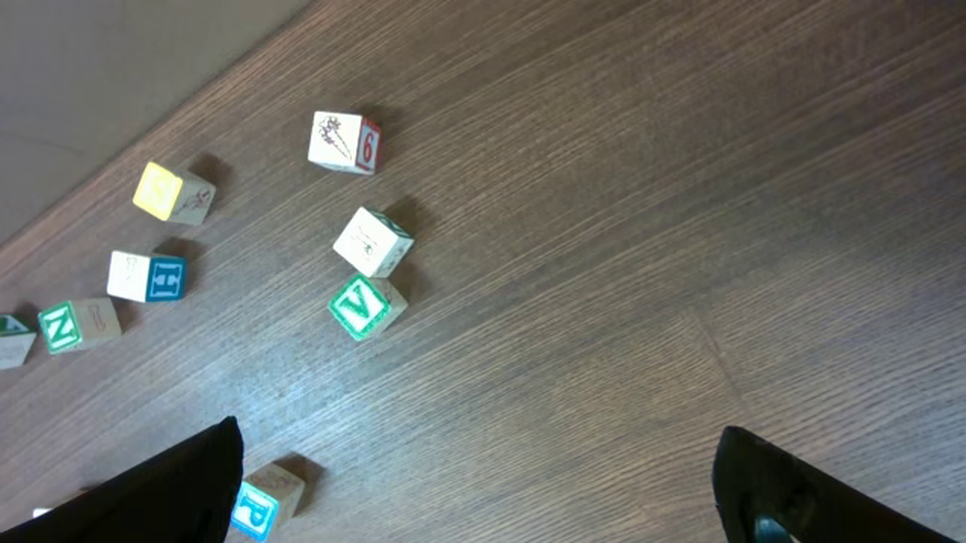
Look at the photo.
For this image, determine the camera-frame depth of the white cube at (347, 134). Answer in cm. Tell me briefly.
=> 28.0 centimeters from the camera.
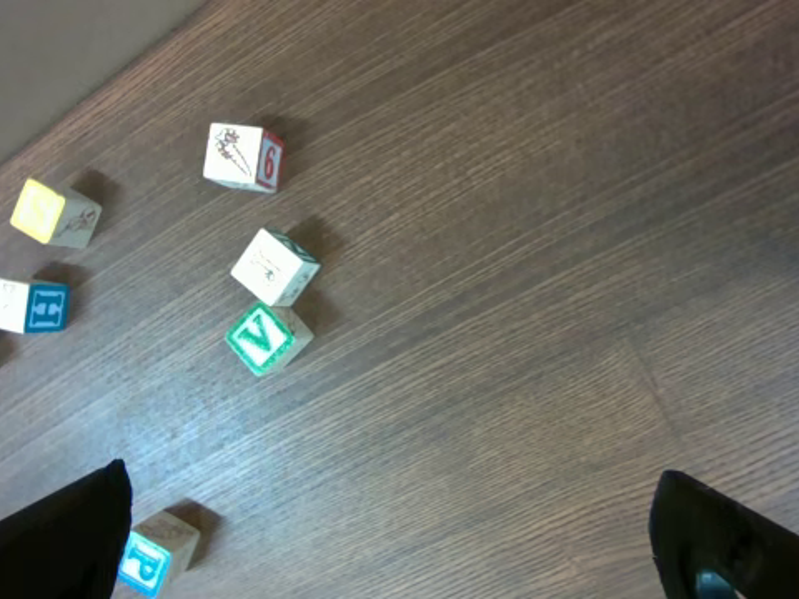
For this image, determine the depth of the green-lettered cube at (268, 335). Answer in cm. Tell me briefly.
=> 27.9 centimeters from the camera.
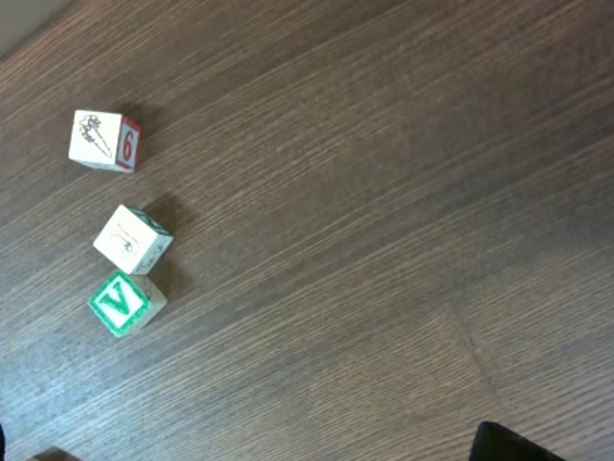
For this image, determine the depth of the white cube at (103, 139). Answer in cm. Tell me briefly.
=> 28.1 centimeters from the camera.
